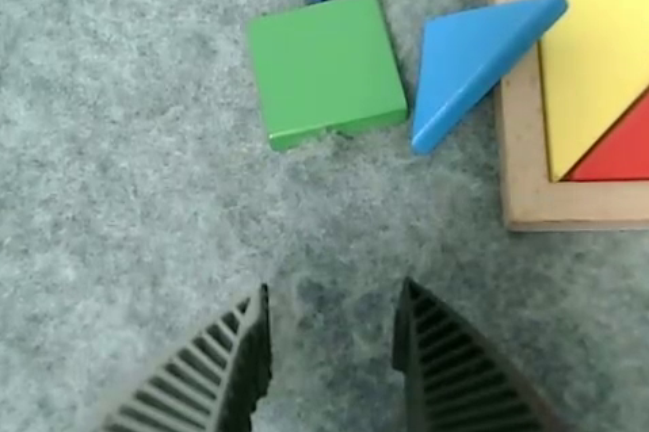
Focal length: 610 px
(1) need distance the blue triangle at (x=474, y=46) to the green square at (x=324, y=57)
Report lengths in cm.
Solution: About 3.7 cm, straight-line.
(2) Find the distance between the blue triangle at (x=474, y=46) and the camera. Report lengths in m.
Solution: I'd estimate 0.148 m.
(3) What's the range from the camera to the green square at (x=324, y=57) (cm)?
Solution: Roughly 15.5 cm from the viewpoint.
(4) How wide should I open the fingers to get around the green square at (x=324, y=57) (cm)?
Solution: 3.4 cm
